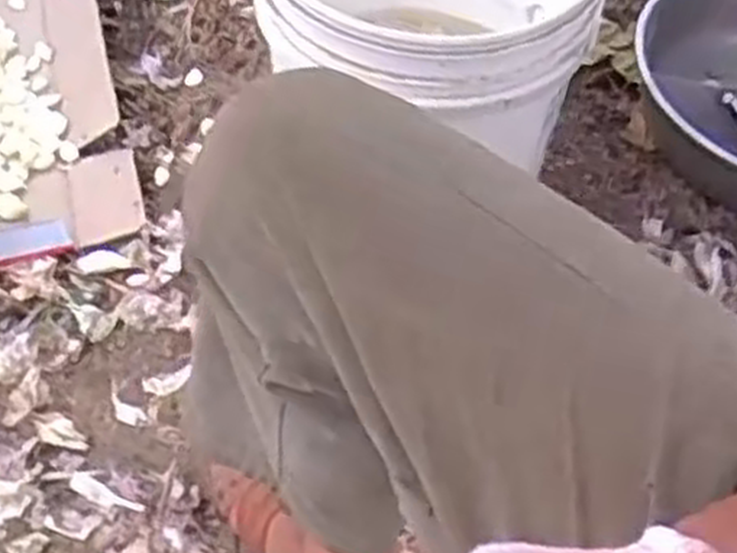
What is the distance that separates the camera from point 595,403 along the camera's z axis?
0.44 m

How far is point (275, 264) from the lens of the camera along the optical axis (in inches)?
18.68

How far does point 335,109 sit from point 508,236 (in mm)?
103

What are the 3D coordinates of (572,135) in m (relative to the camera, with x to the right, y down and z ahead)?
(0.247, -0.172, 1.229)

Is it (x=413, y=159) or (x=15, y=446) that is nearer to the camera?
(x=413, y=159)

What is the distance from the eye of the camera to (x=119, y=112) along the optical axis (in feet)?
3.95

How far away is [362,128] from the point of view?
0.47m

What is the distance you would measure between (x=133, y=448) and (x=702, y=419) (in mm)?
637

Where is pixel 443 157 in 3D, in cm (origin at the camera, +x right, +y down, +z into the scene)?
(3.5, -5.6, 46.8)

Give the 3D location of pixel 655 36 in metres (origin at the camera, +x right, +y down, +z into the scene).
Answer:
(0.336, -0.282, 1.182)

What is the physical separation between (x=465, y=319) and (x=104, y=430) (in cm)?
59.8

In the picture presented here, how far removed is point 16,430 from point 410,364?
2.017ft

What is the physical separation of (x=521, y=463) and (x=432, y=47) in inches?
15.96

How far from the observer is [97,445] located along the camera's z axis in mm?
953

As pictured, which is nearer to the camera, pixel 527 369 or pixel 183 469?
pixel 527 369

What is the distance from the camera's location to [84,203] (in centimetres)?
111.4

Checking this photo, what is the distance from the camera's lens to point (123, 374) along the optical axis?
100.0 cm

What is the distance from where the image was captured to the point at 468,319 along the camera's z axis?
0.45 metres

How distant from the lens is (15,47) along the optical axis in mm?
1271

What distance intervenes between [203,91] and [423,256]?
865mm
